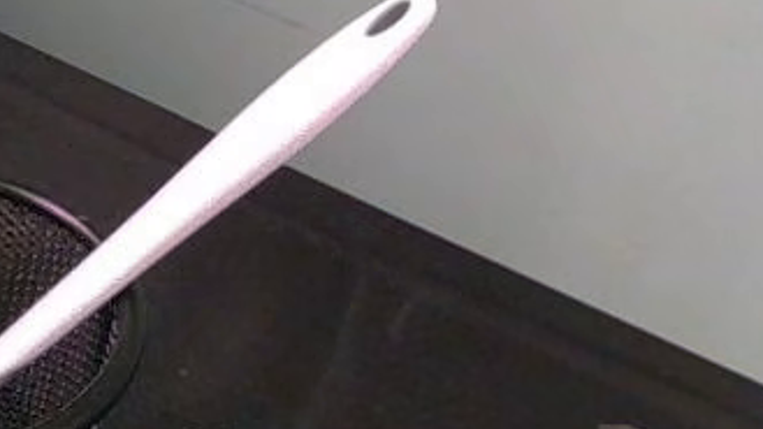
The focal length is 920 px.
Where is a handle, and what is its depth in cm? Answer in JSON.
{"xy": [337, 75], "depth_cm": 18.5}
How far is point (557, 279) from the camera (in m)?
0.77
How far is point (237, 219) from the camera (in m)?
0.40
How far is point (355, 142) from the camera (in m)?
0.79
